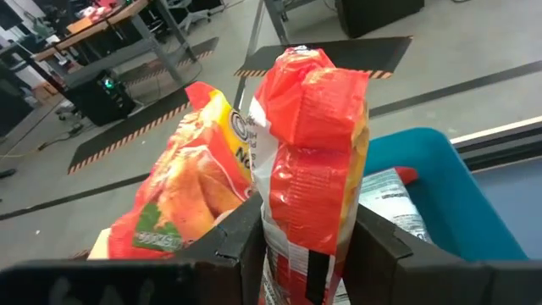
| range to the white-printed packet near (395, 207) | 0.6 ft |
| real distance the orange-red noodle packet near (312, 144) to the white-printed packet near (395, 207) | 0.5 ft |
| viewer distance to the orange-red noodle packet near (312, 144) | 0.2 ft |
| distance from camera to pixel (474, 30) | 5.4 ft |
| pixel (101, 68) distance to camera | 8.9 ft |
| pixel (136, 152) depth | 7.3 ft |
